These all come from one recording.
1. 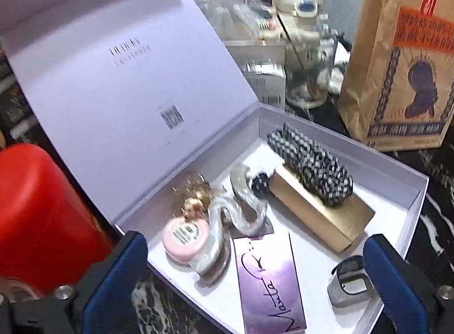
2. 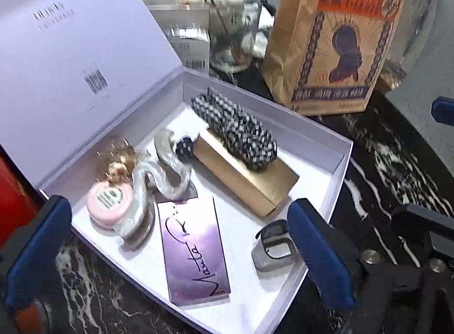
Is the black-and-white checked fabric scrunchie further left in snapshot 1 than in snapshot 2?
no
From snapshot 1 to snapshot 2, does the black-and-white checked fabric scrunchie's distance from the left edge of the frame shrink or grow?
shrink
